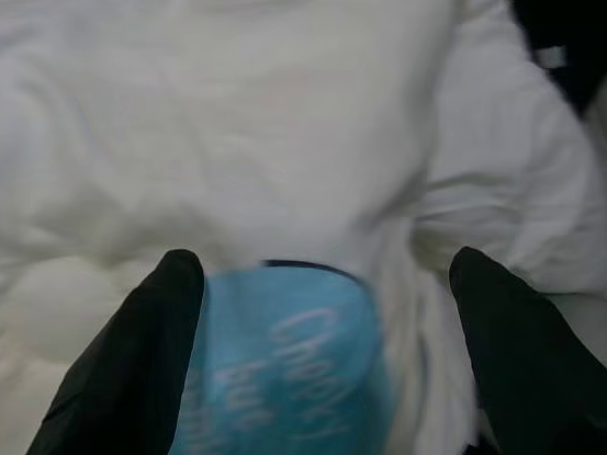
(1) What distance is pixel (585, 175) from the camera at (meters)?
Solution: 0.29 m or so.
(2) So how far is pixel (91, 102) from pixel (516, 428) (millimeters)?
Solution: About 144 mm, straight-line.
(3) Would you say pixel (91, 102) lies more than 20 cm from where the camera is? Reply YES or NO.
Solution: NO
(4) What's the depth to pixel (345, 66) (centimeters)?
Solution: It's about 15 cm away.
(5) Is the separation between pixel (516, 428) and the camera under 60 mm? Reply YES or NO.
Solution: NO
